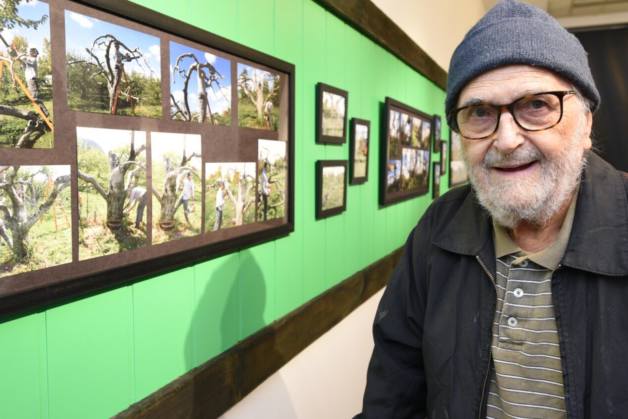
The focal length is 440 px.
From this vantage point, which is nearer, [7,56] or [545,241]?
[7,56]

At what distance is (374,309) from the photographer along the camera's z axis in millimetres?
3266

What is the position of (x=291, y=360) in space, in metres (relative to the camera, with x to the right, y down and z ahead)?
(-0.10, 0.69, 2.03)

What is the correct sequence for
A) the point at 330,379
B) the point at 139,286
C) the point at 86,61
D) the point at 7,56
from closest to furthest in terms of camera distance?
the point at 7,56
the point at 86,61
the point at 139,286
the point at 330,379

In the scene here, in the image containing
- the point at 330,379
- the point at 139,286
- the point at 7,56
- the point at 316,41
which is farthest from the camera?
the point at 330,379

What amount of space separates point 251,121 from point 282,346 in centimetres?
97

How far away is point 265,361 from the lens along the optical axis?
178 cm

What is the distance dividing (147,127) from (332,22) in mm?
1423

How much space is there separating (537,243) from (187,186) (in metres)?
1.01

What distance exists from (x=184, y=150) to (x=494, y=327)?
0.98 m

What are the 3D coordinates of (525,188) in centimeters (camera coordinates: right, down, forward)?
(55, -6, 114)

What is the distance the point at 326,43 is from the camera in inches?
85.3

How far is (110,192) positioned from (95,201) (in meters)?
0.05

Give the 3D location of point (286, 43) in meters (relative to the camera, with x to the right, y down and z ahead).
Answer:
(-0.12, -0.70, 1.81)

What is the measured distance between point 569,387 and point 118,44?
1.33 metres

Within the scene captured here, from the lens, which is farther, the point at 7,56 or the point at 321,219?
the point at 321,219

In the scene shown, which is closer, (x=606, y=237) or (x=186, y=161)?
(x=606, y=237)

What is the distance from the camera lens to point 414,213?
408cm

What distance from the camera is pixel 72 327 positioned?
3.30 feet

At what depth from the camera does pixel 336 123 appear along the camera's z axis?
226cm

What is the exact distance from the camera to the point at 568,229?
1.14 m

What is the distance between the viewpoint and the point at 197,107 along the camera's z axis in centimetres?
130

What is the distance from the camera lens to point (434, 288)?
1.24 m
